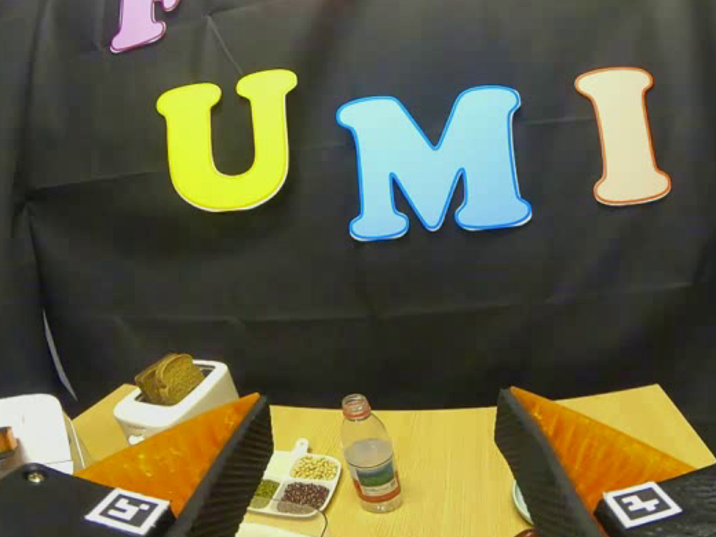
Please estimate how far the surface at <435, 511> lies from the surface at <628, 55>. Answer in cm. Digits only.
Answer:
96.5
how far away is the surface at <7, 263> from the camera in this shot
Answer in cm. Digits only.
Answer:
83.1
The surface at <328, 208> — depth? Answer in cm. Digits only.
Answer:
84.2
